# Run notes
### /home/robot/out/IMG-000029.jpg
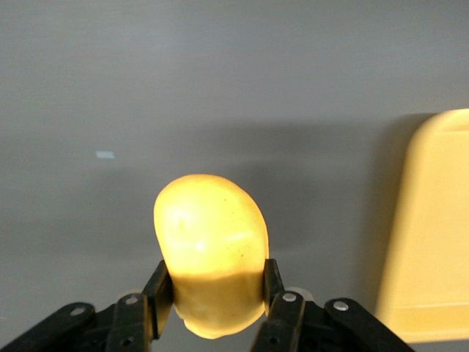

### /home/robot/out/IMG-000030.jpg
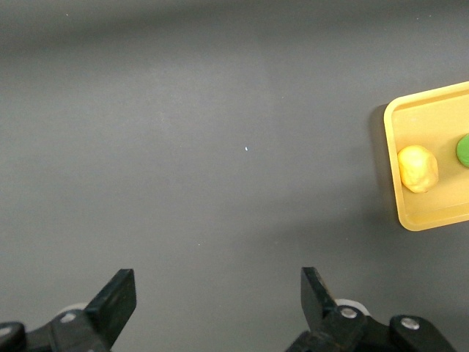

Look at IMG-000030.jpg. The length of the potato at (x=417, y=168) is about 9 centimetres.
